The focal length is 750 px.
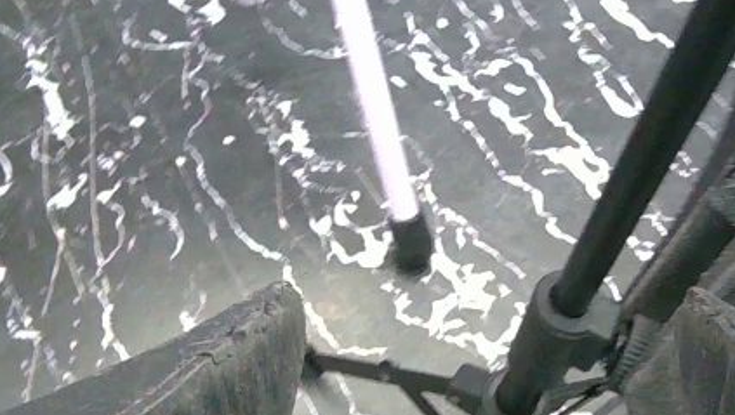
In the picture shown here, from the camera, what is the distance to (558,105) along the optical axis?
438mm

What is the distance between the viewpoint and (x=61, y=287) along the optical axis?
1.205 feet

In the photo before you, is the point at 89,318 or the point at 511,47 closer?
the point at 89,318

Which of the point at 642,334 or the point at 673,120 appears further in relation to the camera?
the point at 642,334

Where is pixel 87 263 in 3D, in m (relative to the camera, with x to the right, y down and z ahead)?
(-0.127, 0.026, 0.374)

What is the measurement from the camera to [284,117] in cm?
42.8

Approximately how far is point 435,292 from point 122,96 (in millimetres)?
203

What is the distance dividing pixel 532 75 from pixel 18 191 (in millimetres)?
283

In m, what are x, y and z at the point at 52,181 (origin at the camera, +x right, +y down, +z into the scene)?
(-0.151, -0.013, 0.400)

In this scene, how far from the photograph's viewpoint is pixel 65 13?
468mm

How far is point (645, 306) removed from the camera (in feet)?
0.651

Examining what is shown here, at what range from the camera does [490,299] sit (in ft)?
1.196

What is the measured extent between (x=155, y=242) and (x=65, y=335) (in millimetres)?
57

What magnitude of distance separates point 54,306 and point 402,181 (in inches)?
6.46

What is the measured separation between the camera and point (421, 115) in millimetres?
431

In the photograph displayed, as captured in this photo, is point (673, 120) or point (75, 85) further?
point (75, 85)

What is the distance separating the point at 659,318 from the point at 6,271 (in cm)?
29.7

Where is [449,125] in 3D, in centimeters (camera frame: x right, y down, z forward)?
(4.8, -4.6, 42.7)

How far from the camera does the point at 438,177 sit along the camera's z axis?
0.406 m

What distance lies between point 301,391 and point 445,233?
107mm

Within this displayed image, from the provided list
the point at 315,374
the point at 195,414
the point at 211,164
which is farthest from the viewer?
the point at 211,164

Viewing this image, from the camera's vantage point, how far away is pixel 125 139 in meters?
0.415

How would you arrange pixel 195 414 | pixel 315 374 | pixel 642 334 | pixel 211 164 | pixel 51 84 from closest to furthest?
1. pixel 195 414
2. pixel 642 334
3. pixel 315 374
4. pixel 211 164
5. pixel 51 84
